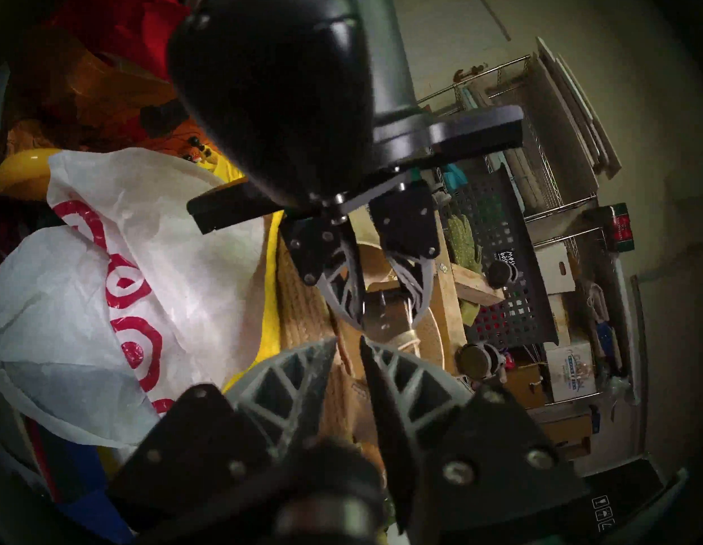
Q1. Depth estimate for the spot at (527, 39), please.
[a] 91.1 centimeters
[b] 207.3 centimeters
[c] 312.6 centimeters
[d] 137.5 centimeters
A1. b

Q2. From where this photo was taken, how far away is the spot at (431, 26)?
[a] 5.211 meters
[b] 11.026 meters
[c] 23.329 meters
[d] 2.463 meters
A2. d

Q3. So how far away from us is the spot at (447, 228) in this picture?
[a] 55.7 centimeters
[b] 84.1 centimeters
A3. a

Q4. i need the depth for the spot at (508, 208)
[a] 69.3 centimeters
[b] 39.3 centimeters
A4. a

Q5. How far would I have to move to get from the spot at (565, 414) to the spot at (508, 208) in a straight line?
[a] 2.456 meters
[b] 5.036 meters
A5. a

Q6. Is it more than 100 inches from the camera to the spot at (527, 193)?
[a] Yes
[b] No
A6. b

